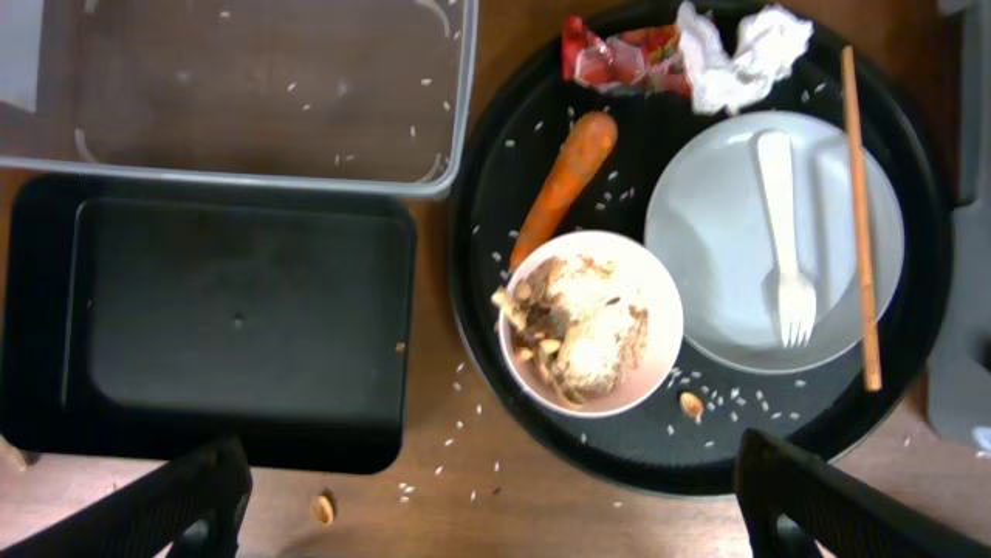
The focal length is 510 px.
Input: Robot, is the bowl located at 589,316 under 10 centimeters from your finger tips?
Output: no
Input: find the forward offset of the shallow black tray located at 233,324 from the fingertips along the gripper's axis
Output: 0.252 meters
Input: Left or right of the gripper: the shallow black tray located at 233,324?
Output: left
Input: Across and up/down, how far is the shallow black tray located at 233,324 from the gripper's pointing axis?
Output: 0.198 meters to the left, 0.123 meters down
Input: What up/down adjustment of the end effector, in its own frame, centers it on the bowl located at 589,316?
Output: 0.106 meters down
